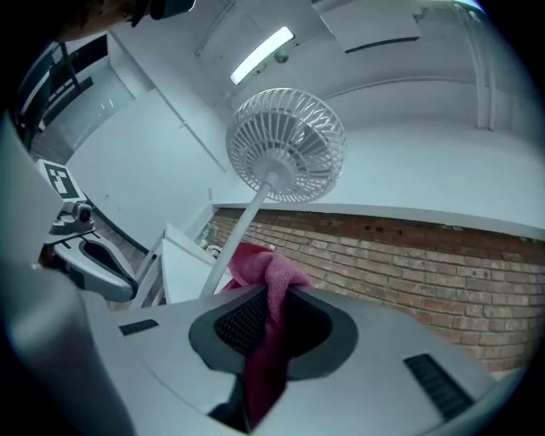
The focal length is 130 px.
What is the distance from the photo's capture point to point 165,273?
23.1cm

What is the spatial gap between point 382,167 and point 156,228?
115.02 inches

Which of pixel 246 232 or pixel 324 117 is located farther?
pixel 246 232

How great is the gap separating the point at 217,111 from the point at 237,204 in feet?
7.453

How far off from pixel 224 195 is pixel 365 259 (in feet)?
7.061

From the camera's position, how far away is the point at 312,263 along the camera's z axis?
0.729m

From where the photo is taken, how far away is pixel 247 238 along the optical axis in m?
1.237

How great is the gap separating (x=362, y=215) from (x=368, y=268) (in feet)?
1.057

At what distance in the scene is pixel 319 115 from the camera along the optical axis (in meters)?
0.094

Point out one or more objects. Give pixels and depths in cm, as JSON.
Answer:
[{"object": "pink cloth", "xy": [278, 290], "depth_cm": 8.9}, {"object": "white fan", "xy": [288, 144], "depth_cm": 12.3}]

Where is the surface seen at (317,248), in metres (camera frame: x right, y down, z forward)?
(0.267, 0.164, 0.778)

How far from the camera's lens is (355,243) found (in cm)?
66.0

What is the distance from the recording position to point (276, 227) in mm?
1109

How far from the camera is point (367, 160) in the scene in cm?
84.1

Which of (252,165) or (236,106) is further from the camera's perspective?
(236,106)

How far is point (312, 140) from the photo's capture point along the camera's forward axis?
0.105 metres

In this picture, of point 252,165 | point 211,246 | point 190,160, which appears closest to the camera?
point 252,165

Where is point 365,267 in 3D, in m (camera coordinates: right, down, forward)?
(0.458, 0.230, 0.548)
